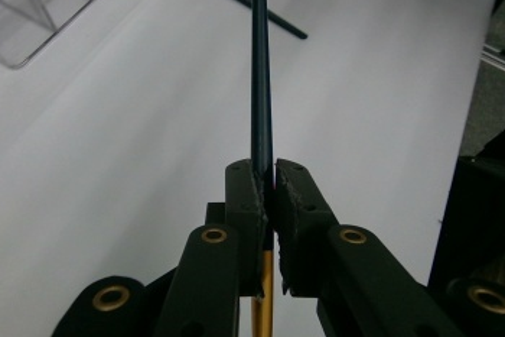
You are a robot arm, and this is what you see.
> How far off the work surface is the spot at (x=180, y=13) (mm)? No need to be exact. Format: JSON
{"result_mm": 0}
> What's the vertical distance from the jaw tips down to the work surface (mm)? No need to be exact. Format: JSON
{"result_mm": 95}
